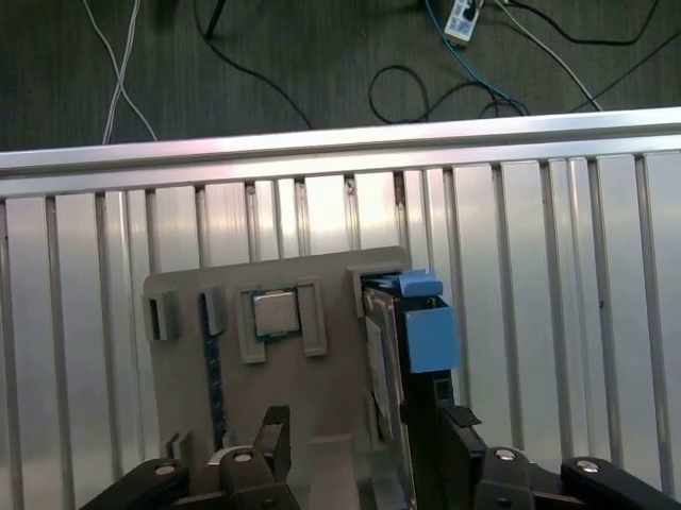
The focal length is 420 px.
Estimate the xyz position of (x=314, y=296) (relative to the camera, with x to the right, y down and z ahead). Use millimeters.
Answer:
(-18, 28, 320)

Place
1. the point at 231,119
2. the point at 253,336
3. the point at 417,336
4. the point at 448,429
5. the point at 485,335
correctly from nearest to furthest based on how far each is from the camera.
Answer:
the point at 448,429, the point at 417,336, the point at 253,336, the point at 485,335, the point at 231,119

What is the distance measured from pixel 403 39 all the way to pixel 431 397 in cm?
123.2

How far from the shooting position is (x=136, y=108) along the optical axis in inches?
46.61

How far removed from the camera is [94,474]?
33.0cm

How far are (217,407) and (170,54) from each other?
1180 mm

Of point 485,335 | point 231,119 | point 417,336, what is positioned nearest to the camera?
point 417,336

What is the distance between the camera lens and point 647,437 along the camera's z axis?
1.109ft

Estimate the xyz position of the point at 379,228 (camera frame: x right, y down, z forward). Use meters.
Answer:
(0.033, -0.025, 0.339)

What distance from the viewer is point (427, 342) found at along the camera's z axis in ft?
0.583

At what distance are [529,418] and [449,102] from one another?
41.22 inches

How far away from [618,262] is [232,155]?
327 mm

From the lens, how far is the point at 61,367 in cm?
33.4

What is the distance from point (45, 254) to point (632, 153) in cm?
48.3

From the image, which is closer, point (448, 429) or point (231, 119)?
point (448, 429)

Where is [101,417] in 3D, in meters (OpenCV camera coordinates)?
(-0.188, 0.125, 0.332)

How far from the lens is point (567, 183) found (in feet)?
1.127

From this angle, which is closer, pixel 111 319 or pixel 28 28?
pixel 111 319

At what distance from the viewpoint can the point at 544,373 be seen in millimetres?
339

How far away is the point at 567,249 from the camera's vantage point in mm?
342

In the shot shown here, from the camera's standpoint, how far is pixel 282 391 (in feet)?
1.068

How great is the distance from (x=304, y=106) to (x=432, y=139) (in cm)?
92.6

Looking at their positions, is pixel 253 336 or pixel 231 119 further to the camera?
pixel 231 119
